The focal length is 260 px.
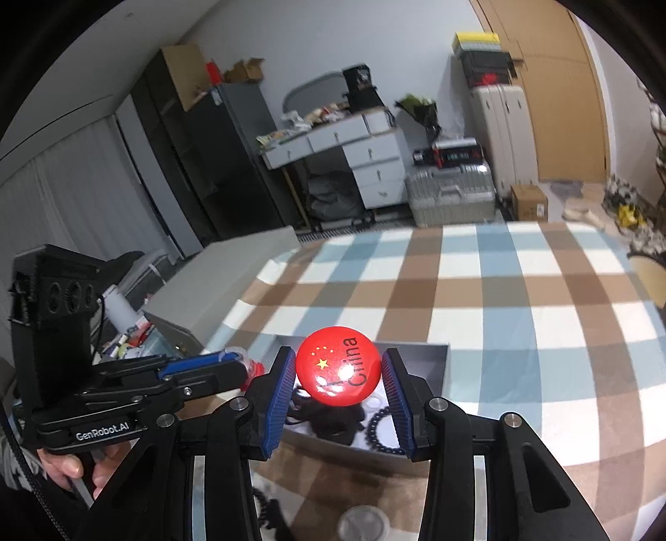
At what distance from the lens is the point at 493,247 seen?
35.8cm

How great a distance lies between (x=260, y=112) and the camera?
1711 mm

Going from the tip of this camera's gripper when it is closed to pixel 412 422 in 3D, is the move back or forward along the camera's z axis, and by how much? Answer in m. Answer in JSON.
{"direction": "back", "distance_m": 0.058}

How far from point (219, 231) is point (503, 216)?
2.462 metres

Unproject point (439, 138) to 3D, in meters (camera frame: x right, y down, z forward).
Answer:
(0.604, -0.914, 1.290)

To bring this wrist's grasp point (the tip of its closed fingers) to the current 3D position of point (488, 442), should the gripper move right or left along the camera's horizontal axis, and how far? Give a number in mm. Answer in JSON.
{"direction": "right", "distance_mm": 46}

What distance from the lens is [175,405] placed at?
101 mm

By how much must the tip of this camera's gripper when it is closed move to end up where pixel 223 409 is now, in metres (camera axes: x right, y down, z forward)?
(-0.040, 0.004, -0.057)

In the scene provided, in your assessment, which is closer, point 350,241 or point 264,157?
point 350,241

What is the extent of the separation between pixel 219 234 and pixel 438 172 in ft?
7.127

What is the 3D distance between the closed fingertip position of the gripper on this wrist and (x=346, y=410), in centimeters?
9.8

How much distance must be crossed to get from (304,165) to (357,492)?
224.1 cm

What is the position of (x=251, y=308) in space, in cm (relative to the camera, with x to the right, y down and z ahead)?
(-16.8, 3.9, 46.4)

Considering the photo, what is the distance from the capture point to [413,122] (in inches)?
59.01

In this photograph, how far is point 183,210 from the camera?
7.806ft

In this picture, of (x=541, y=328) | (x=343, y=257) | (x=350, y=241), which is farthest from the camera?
(x=350, y=241)

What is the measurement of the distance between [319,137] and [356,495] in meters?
1.700

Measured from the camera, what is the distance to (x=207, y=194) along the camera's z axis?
209.6 cm

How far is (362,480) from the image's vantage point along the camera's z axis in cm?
17.4

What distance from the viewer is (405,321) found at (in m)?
0.310

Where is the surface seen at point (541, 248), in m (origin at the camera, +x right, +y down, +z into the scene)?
(0.320, -0.064, 0.313)

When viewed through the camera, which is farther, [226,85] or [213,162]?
[213,162]

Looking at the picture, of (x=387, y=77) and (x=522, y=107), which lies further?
(x=387, y=77)

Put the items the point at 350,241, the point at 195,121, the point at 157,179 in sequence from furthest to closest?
the point at 157,179
the point at 195,121
the point at 350,241

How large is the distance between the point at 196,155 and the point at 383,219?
1774mm

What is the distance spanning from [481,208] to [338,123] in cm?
96.3

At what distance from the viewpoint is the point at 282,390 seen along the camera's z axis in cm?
9.1
